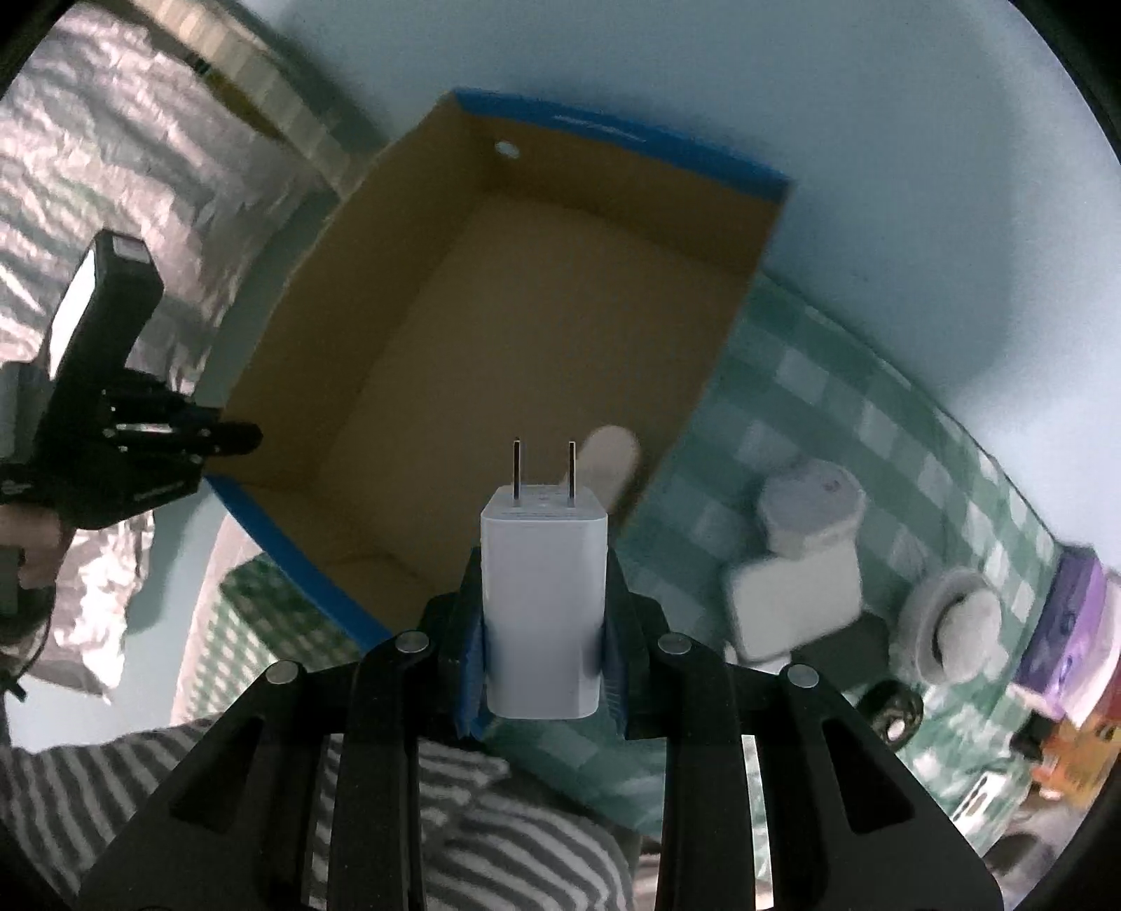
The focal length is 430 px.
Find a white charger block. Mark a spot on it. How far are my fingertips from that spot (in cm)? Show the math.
Where the fingertips would meet: pixel (547, 577), depth ≈ 12.9 cm
White charger block: pixel (543, 542), depth ≈ 9.4 cm
Forward = object depth − fingertip depth = 9.4 − 12.9 = -3.5 cm
Right of the fingertips ≈ -0.1 cm
Down from the fingertips ≈ -1.8 cm
Total distance = √(forward² + right² + down²) = √((-3.5)² + (-0.1)² + (-1.8)²) = 3.9 cm
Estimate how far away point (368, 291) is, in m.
0.27
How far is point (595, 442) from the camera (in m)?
0.27
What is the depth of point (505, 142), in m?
0.26
